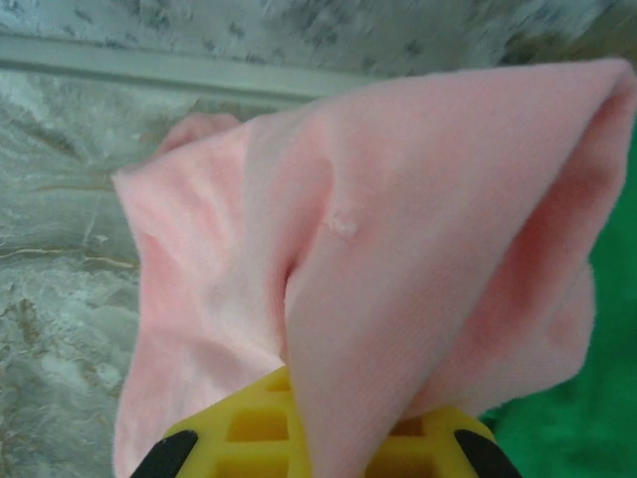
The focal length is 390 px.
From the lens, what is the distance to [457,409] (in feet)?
0.229

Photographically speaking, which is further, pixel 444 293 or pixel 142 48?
pixel 142 48

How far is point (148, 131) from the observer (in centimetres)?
26.7

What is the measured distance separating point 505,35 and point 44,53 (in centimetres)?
32.4

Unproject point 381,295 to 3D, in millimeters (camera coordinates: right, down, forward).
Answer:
(10, 9, 64)

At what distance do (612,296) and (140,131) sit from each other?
0.288m

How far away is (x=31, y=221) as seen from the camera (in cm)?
26.6

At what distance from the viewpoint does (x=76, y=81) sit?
0.927 feet

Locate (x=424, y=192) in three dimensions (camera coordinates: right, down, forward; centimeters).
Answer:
(1.8, -0.8, 6.7)

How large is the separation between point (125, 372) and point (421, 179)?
0.786ft

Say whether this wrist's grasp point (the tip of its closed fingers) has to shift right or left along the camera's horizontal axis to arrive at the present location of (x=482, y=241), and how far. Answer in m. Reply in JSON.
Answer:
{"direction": "right", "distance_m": 0.025}

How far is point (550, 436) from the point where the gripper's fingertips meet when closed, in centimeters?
13.2

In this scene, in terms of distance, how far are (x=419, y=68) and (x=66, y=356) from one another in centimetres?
29.4

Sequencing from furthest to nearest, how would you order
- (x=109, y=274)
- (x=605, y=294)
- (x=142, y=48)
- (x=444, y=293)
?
1. (x=142, y=48)
2. (x=109, y=274)
3. (x=605, y=294)
4. (x=444, y=293)

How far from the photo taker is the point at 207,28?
257mm

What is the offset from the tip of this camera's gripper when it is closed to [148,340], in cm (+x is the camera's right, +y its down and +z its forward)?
(-9.8, 2.2, 12.7)

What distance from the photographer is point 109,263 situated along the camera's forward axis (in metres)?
0.254

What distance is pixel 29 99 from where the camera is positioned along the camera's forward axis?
0.933 feet

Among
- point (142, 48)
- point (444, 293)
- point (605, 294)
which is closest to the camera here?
point (444, 293)

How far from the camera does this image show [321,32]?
23.9 cm

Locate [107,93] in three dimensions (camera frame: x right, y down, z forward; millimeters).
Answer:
(-153, -105, 277)

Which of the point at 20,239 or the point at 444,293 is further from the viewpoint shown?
the point at 20,239

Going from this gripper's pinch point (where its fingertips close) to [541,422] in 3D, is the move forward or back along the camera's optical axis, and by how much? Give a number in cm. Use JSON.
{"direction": "forward", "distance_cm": 7.4}

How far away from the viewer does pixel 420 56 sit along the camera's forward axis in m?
0.242

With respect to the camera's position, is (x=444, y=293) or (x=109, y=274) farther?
(x=109, y=274)

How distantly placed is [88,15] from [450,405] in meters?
0.330

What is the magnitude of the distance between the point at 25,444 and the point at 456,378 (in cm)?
28.7
